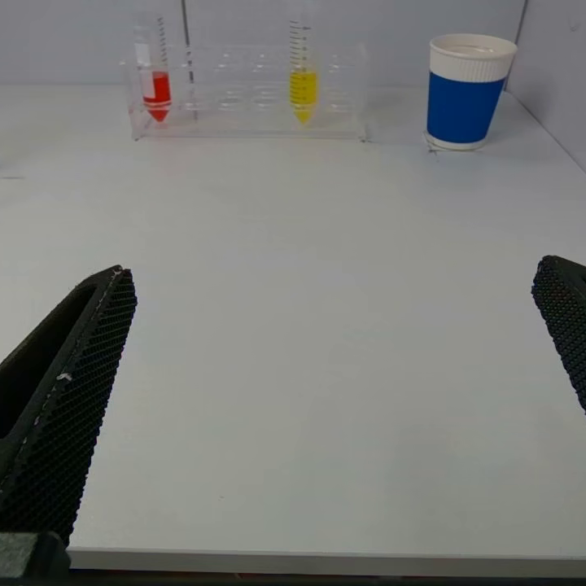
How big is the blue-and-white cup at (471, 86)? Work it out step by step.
Real span ≈ 10.9 cm
Edges: (469, 149), (473, 34)
Span in pixels = √((473 − 469)² + (149 − 34)²) = 115 px
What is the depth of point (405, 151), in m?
0.518
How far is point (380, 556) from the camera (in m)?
0.211
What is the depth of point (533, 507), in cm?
22.7
